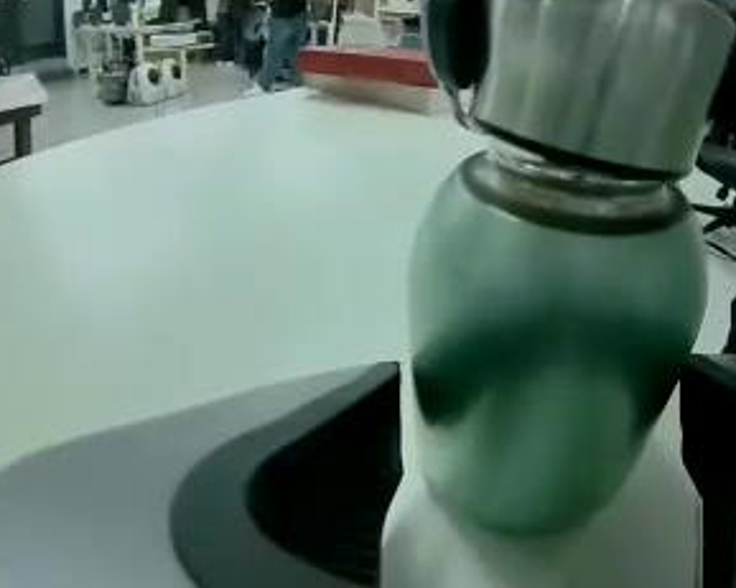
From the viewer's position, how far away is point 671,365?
7.7 cm

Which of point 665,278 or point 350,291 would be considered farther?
point 350,291

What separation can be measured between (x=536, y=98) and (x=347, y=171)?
308 millimetres

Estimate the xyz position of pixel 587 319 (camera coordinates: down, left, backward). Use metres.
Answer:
(0.007, -0.043, -0.071)

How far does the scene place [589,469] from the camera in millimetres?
96

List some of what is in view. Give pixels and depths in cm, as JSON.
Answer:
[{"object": "bottle", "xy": [548, 367], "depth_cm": 8.0}]

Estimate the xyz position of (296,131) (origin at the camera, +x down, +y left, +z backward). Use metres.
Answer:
(-0.177, 0.090, -0.437)

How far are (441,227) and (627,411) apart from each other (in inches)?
2.58

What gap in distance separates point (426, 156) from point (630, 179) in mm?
332

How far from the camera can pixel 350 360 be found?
0.181m

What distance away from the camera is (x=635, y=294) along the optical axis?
0.067m

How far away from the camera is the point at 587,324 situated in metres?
0.071

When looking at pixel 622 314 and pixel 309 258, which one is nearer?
pixel 622 314

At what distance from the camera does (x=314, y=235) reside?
10.36 inches

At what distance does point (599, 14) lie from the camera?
0.035 metres

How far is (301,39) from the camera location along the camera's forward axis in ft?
12.128

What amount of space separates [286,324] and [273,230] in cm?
9.0

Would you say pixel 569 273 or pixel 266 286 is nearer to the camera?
pixel 569 273
